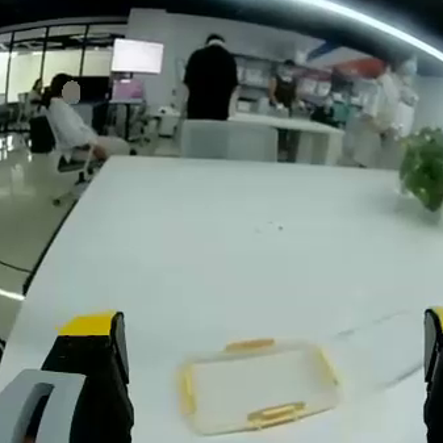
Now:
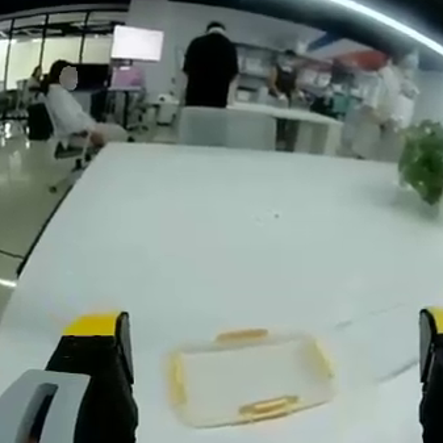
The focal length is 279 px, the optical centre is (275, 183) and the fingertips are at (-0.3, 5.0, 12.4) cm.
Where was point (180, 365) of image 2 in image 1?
[191, 377]
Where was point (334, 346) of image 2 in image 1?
[338, 354]
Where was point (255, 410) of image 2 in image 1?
[263, 417]
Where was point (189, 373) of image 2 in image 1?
[200, 383]
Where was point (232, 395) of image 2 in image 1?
[240, 402]
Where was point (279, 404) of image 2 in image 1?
[286, 410]
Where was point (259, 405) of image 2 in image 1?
[267, 412]
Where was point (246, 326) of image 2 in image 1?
[253, 336]
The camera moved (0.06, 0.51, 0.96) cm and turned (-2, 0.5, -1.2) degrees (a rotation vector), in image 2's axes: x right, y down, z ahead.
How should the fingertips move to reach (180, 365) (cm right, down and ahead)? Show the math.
Same point in image 1: (191, 377)
Lens distortion: too large to triangulate
Estimated depth ~ 24.9 cm
Right of the camera ~ -10.6 cm
Down from the camera ~ 20.4 cm
Offset = (right, down, depth) - fingertips = (-10.6, 20.4, 24.9) - (-0.3, 5.0, 12.4) = (-10.3, 15.4, 12.5) cm
Between the fingers? no
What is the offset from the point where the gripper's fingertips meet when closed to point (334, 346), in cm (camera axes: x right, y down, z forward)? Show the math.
Same point in image 1: (338, 354)
Lens distortion: too large to triangulate
Estimated depth ~ 31.4 cm
Right of the camera ~ 7.7 cm
Down from the camera ~ 21.4 cm
Offset = (right, down, depth) - fingertips = (7.7, 21.4, 31.4) - (-0.3, 5.0, 12.4) = (8.0, 16.4, 19.0) cm
Between the fingers? no
